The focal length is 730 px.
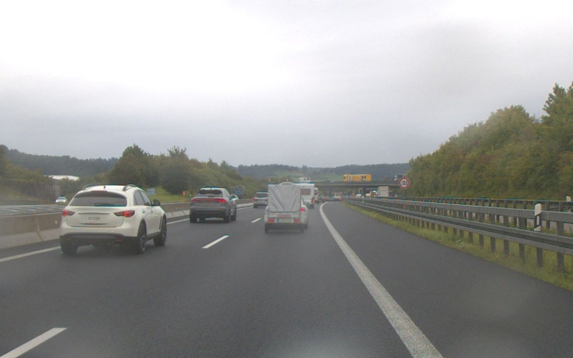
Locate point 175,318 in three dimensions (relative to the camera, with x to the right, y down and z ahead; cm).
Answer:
(-136, 163, 897)

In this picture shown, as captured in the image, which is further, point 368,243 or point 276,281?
point 368,243

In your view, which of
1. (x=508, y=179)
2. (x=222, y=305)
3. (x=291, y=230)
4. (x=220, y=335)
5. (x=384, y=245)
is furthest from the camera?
(x=508, y=179)

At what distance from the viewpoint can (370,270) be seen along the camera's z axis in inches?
571

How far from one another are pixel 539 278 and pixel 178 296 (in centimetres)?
686

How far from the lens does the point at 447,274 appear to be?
45.3 feet

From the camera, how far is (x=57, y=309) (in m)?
9.69

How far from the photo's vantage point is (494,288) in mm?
11830

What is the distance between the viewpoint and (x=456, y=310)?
9.57 metres

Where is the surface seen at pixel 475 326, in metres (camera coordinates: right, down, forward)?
(2.23, 1.65, 8.53)

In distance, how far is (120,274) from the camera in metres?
13.8

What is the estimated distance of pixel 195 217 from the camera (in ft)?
121

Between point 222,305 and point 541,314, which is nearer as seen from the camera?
point 541,314

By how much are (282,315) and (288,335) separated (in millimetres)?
1290

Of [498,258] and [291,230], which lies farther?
[291,230]

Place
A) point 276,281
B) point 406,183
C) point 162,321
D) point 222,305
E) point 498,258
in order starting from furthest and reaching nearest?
point 406,183 → point 498,258 → point 276,281 → point 222,305 → point 162,321

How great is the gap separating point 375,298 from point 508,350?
368cm

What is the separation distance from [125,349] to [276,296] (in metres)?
3.92

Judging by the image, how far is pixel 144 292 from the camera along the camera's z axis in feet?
36.7

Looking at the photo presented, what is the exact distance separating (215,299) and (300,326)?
2.39 meters

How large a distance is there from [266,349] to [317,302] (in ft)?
10.5

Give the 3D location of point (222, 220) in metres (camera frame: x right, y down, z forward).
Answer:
(-3.17, 1.97, 36.36)

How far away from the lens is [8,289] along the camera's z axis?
37.9ft
